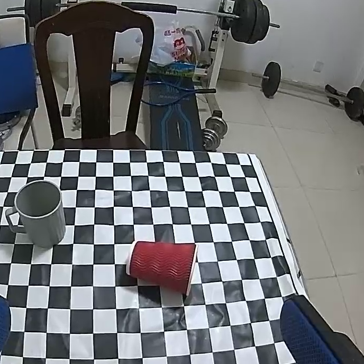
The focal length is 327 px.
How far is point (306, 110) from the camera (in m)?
2.400
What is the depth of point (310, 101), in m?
2.515
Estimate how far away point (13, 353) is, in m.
0.452
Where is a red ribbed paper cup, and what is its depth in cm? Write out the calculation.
Location: (162, 262)
Opposite edges: (130, 253), (193, 271)
Span in pixels = √((193 - 130)² + (271 - 253)²) = 66 px
Real span ≈ 10.7 cm
Depth = focal length · real span / span in pixels = 327 · 10.7 / 66 = 53.0 cm
